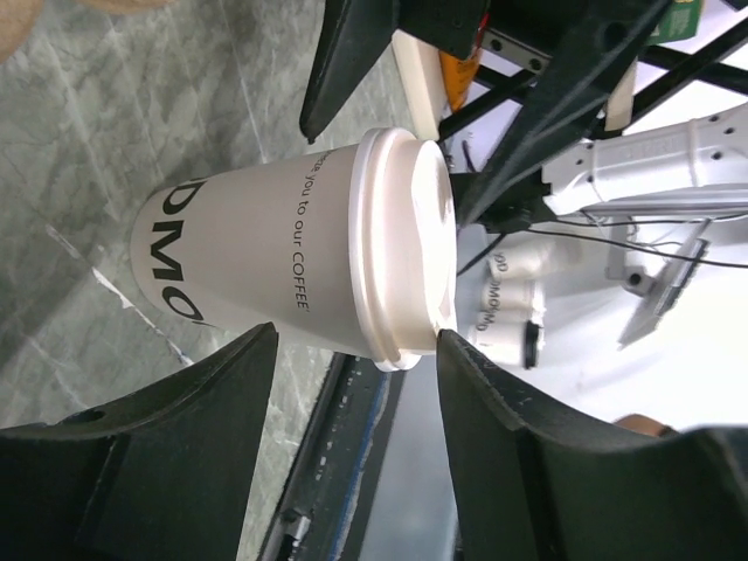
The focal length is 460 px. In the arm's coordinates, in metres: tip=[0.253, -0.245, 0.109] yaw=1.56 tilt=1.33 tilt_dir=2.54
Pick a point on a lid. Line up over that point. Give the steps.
Lid: at (401, 210)
Where the gripper would land: (354, 337)
Offset right in the image: about -0.010 m, after correcting for the viewing angle (in raw pixels, the point is right of the landing spot)
Offset up in the image: about 0.038 m
Image right, in the arm's axes = (cos(yaw), sin(yaw)) = (cos(1.56), sin(1.56)) = (0.011, 1.000)
Image up, in the arm's axes = (-sin(yaw), cos(yaw)) = (-1.000, 0.011)
Move = offset right * image right + offset up * image up = -0.010 * (0.011, 1.000) + 0.038 * (-1.000, 0.011) = (-0.038, -0.010) m
New position = tip + move = (0.253, -0.245) + (-0.038, -0.010) = (0.215, -0.255) m
Length of the move = sqrt((-0.038)^2 + (-0.010)^2) = 0.039 m
Lined up to begin with (within 0.02 m)? 0.039 >= 0.02, so no
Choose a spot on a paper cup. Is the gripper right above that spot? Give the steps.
Paper cup: at (331, 246)
Where the gripper would land: (354, 337)
Offset right in the image: about -0.016 m
Offset up in the image: about 0.028 m
Image right, in the arm's axes = (cos(yaw), sin(yaw)) = (cos(1.56), sin(1.56)) = (0.011, 1.000)
Image up, in the arm's axes = (-sin(yaw), cos(yaw)) = (-1.000, 0.011)
Move = offset right * image right + offset up * image up = -0.016 * (0.011, 1.000) + 0.028 * (-1.000, 0.011) = (-0.028, -0.016) m
New position = tip + move = (0.253, -0.245) + (-0.028, -0.016) = (0.225, -0.261) m
Length of the move = sqrt((-0.028)^2 + (-0.016)^2) = 0.032 m
Lined up (within 0.02 m)? 0.032 >= 0.02, so no
